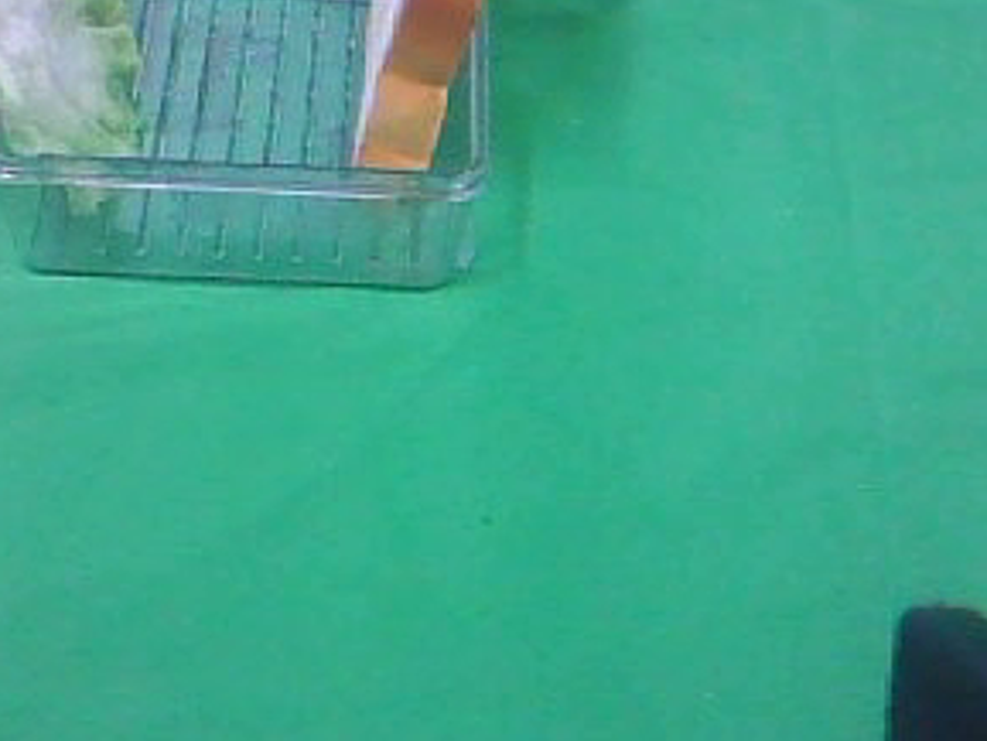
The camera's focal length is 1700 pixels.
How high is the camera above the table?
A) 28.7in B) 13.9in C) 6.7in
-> B)
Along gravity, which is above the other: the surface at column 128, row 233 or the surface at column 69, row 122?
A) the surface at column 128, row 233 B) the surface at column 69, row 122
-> B)
